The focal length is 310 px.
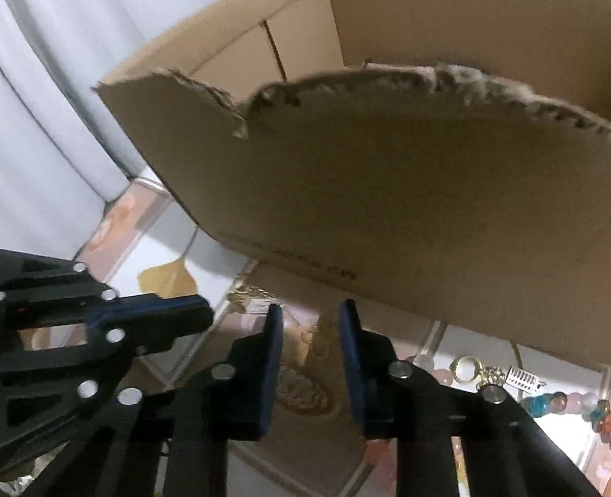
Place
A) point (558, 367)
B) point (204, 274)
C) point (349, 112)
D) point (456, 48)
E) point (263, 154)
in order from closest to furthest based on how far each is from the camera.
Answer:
1. point (349, 112)
2. point (263, 154)
3. point (558, 367)
4. point (204, 274)
5. point (456, 48)

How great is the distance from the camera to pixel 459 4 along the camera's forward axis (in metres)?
0.162

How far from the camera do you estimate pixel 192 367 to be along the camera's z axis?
0.143 meters

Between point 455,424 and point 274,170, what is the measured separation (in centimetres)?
8.2

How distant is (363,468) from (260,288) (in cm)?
10.2

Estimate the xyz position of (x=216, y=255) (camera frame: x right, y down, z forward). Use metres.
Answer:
(-0.053, 0.004, 0.179)

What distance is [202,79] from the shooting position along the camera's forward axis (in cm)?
13.3

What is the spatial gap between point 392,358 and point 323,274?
2.42 inches

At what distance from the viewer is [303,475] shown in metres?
0.105

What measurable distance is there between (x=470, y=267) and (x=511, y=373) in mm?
69

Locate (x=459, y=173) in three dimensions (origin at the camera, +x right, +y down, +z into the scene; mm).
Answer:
(29, -14, 52)

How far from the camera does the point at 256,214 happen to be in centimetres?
11.5

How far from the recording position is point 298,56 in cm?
19.5

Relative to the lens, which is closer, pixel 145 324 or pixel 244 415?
pixel 244 415

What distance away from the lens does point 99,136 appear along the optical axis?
923 mm

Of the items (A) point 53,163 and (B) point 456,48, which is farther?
(A) point 53,163

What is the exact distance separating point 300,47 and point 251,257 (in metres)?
0.156

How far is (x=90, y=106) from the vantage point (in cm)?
82.0

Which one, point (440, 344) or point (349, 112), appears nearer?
point (349, 112)

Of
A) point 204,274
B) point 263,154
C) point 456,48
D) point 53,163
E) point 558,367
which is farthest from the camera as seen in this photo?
point 53,163

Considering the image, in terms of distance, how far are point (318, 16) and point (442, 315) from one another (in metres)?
0.234

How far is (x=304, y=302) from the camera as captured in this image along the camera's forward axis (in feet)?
0.491

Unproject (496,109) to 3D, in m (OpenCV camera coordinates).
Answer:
(0.029, -0.021, 0.037)
